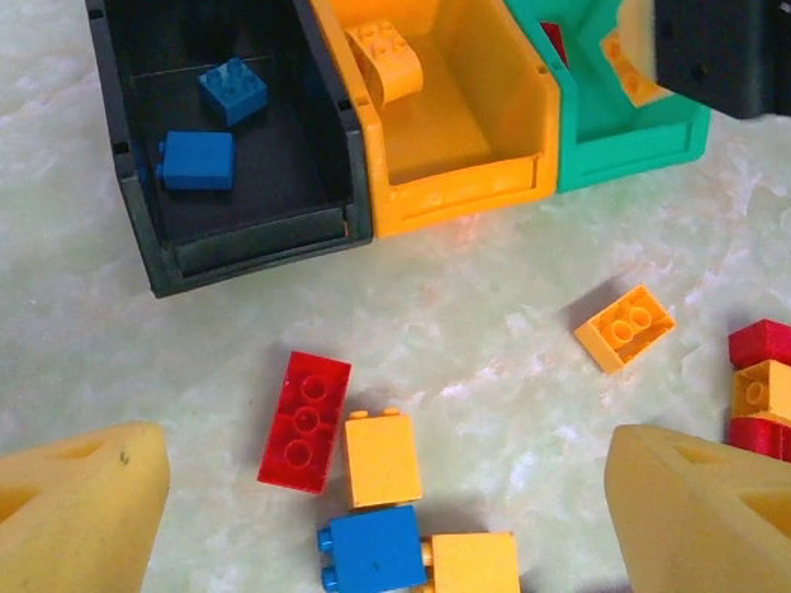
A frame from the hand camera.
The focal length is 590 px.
Does the left side of the frame lie nearer to the small blue brick located at (x=231, y=88) than the right side does?
[A] no [B] yes
[B]
Would the small blue brick located at (x=231, y=88) have to move leftward in the picture to reach its centre?
[A] yes [B] no
[B]
If the photo were a map with north at the top, would the yellow brick located at (x=381, y=449) be south of the small blue brick located at (x=231, y=88)?
[A] yes [B] no
[A]
